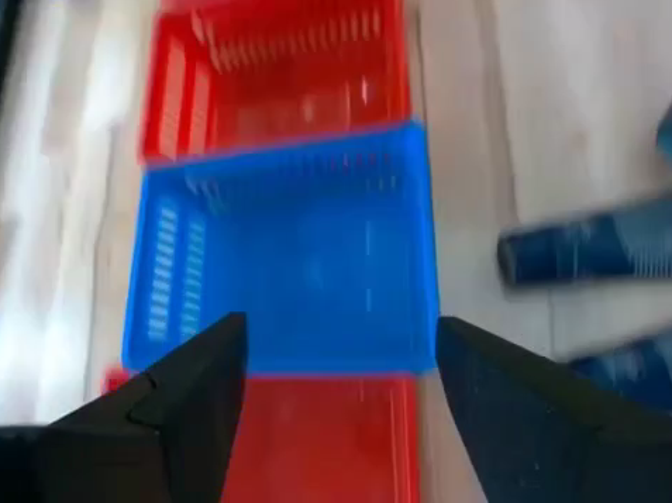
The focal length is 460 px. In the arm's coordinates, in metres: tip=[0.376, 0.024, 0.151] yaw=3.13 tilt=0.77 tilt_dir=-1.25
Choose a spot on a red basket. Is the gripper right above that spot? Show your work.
Red basket: pixel (279, 66)
Where the gripper would land: (389, 372)
Offset right in the image ≈ -0.064 m
Offset up in the image ≈ 0.209 m
Image right, in the arm's axes = (cos(yaw), sin(yaw)) = (cos(3.13), sin(3.13)) = (-1.000, 0.012)
Image up, in the arm's axes = (-sin(yaw), cos(yaw)) = (-0.012, -1.000)
Move = offset right × image right + offset up × image up = -0.064 × (-1.000, 0.012) + 0.209 × (-0.012, -1.000) = (0.061, -0.210) m
Target = tip + move = (0.376, 0.024) + (0.061, -0.210) = (0.437, -0.186) m
Distance to move = √(0.061² + (-0.210)²) = 0.219 m
Lined up (within 0.02 m)? 0.219 ≥ 0.02, so no
